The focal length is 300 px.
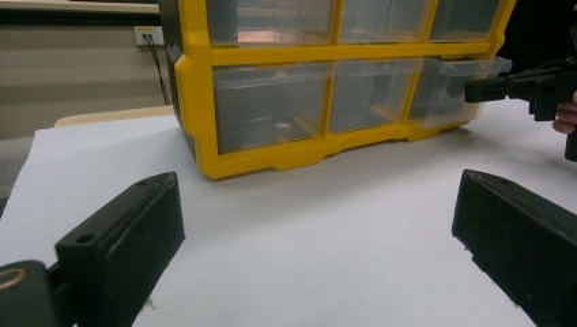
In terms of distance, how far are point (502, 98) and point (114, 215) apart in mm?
396

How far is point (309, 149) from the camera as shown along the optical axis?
1.016 feet

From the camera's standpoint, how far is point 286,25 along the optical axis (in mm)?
250

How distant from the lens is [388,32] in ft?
0.995

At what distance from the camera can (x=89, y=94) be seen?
132.1 centimetres

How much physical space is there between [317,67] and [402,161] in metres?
0.152

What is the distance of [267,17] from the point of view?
9.46 inches

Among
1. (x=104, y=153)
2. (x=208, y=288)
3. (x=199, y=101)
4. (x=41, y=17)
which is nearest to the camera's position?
(x=208, y=288)

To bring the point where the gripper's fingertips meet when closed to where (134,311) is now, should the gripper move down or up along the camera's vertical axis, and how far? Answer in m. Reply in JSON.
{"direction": "down", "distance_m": 0.028}

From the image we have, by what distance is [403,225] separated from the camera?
0.808 ft

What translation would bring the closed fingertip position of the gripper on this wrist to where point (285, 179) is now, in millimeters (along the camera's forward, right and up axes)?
(183, -13, -8)

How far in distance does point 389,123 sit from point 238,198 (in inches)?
8.51

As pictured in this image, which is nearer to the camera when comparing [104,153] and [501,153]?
[104,153]

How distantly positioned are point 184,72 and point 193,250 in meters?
0.130

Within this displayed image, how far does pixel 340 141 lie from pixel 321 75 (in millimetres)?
83

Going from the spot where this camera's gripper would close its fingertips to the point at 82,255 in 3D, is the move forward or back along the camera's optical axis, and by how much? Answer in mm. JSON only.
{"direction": "back", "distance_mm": 55}

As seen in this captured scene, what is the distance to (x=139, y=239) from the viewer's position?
0.072 m

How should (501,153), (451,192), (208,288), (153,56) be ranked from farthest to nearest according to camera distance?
(153,56) > (501,153) > (451,192) > (208,288)

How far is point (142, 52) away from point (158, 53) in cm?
6.9

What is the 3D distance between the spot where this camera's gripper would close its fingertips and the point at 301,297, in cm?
10.2

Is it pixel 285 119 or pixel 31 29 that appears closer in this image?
pixel 285 119

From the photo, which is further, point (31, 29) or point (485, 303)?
point (31, 29)

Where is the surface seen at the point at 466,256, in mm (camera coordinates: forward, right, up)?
(219, 132, -69)

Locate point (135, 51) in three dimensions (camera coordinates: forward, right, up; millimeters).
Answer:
(1323, -691, 508)

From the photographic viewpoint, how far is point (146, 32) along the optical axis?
1305 millimetres

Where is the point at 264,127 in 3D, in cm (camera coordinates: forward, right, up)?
(29.3, -2.4, 3.6)

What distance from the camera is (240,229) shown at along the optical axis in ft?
0.759
